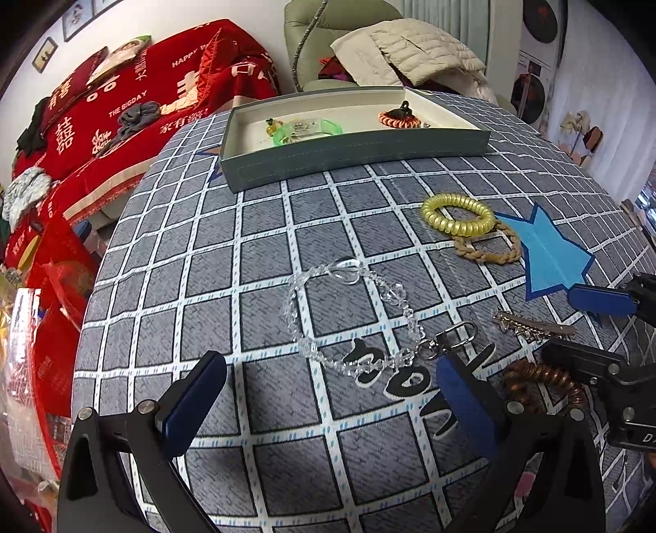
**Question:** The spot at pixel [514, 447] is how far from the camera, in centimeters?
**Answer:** about 4.7 cm

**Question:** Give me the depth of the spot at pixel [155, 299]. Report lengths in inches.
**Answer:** about 5.8 in

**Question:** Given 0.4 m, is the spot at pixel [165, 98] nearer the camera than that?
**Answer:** nope

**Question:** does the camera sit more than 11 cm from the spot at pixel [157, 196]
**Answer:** yep

